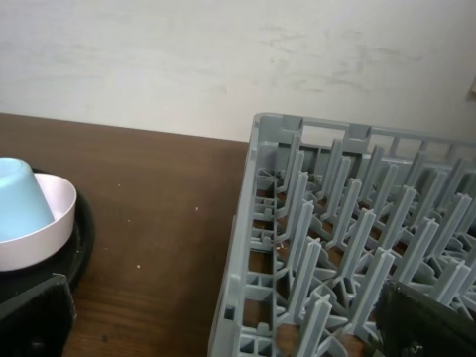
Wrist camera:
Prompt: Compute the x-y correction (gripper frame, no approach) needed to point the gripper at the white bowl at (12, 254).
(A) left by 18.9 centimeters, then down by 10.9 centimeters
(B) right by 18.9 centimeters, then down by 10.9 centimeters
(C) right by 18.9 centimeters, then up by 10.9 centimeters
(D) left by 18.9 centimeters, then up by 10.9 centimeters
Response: (A)

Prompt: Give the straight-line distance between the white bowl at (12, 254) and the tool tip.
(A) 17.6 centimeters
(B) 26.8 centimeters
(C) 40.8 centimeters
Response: (B)

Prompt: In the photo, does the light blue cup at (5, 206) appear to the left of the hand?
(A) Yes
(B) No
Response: (A)

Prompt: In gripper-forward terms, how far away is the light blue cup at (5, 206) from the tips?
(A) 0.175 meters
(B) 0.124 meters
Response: (A)

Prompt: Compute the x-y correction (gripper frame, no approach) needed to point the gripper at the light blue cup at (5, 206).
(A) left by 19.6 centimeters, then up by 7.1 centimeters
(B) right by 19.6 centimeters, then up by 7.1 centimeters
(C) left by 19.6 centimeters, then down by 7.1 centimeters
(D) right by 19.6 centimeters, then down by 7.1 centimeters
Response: (C)

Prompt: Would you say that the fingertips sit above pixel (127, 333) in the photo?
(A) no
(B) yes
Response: (B)

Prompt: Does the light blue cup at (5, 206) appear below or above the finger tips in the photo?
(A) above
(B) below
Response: (A)

